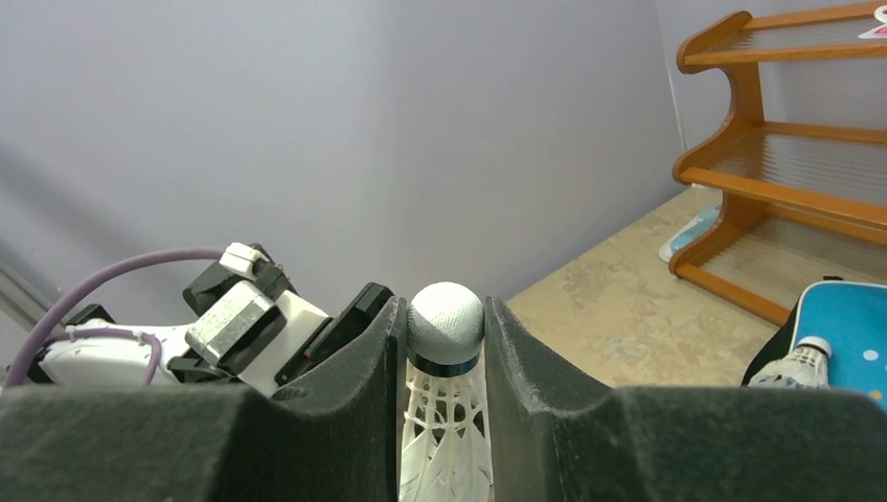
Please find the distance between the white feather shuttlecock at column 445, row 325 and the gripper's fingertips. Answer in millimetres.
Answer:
Approximately 16 millimetres.
